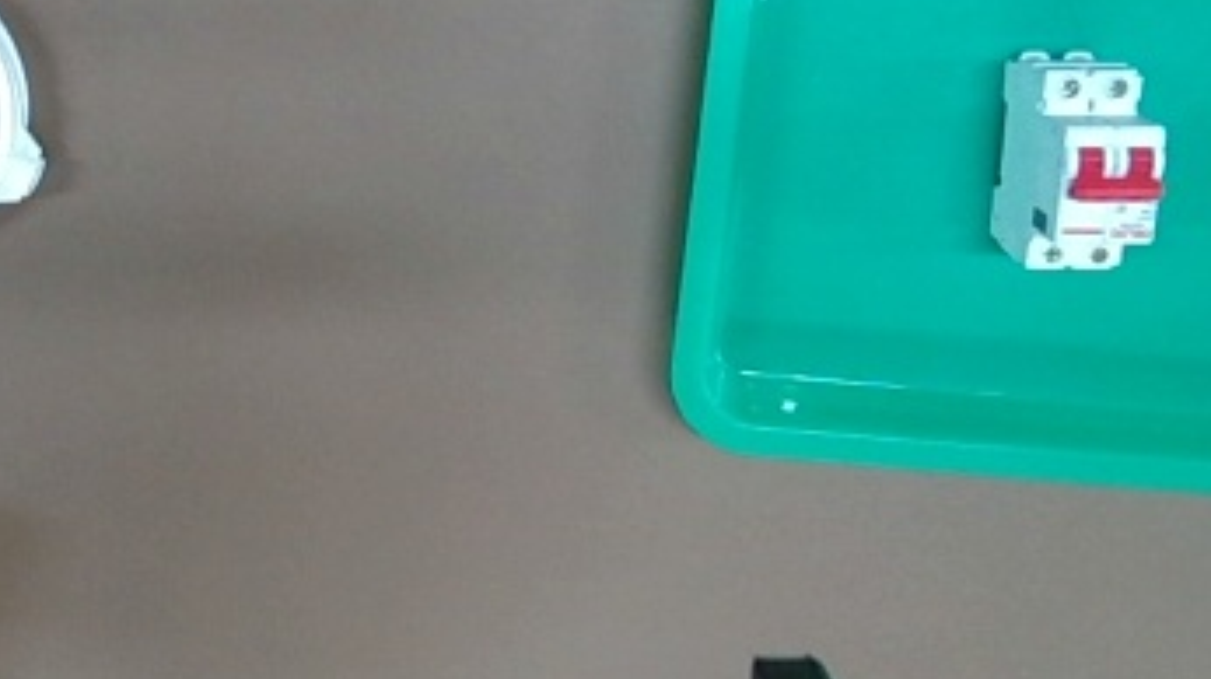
If the circuit breaker at (x=1083, y=155) stays put, which way does the white curved clip at (x=19, y=162) go to reach it, right or left?
Answer: Right
Is the circuit breaker at (x=1083, y=155) narrow enough to fit in the gripper, which opens to 30 millimeters?
Answer: No
